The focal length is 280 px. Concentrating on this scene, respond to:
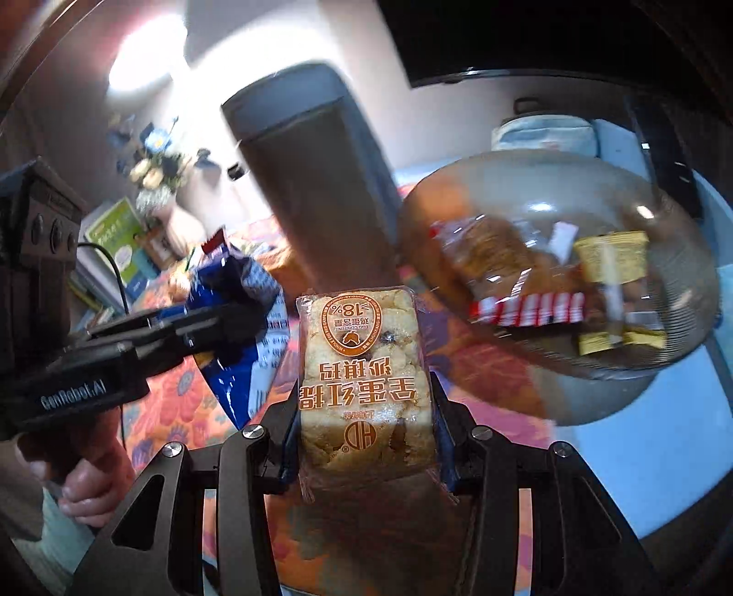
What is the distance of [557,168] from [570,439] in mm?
268

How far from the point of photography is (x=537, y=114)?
30.4 centimetres

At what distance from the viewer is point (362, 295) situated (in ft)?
0.35

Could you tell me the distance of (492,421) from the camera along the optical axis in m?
0.14

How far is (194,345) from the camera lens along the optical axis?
0.10 m

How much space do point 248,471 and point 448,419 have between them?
61 millimetres

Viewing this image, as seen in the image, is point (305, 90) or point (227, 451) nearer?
point (227, 451)

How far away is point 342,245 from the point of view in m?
0.17

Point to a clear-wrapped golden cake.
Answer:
[364,367]

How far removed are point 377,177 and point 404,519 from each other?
0.23m

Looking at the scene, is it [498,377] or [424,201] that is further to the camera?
[424,201]

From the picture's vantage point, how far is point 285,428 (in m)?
0.08

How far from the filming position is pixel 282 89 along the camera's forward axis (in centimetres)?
10.2

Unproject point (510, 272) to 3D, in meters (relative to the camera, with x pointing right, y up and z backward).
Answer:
(0.091, 0.022, -0.158)

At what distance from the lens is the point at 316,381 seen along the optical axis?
93 millimetres

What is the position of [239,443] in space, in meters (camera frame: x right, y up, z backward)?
(-0.036, -0.039, -0.068)

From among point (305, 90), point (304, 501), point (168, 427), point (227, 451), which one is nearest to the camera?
point (227, 451)

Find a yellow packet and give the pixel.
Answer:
[612,262]

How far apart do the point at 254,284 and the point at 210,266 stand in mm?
21

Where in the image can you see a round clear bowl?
(678, 349)

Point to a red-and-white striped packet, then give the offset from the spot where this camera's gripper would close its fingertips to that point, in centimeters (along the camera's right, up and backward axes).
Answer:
(527, 310), offset (9.7, 3.4, -2.0)
